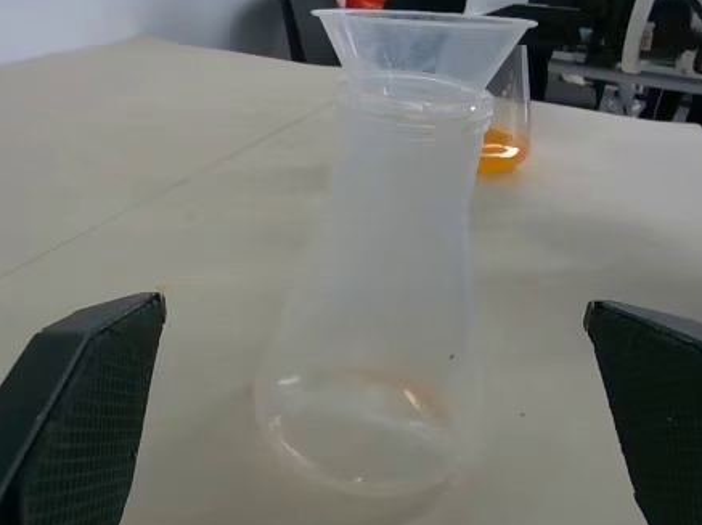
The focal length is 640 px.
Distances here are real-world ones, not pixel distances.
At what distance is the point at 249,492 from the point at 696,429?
6.11 inches

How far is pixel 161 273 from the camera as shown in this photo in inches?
12.77

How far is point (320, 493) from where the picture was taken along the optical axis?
0.201 meters

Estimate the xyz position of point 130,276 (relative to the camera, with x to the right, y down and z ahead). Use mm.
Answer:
(-111, 7, 317)

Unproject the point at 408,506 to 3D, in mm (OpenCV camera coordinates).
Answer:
(18, 78, 201)

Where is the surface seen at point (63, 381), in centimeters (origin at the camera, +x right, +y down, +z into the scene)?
(-3.0, 1.3, 6.6)

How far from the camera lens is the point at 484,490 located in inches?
8.28

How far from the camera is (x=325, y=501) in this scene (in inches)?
7.82

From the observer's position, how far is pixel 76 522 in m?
0.065

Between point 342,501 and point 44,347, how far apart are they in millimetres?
147

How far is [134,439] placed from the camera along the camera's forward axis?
8.4cm

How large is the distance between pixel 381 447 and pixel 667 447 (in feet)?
0.493

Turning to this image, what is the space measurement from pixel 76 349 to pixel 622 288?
0.344m

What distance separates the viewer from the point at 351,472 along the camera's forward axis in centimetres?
20.9

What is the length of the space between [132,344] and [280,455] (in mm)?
138

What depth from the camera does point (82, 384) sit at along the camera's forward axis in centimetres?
6.8

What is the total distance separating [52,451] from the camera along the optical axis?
6.1cm
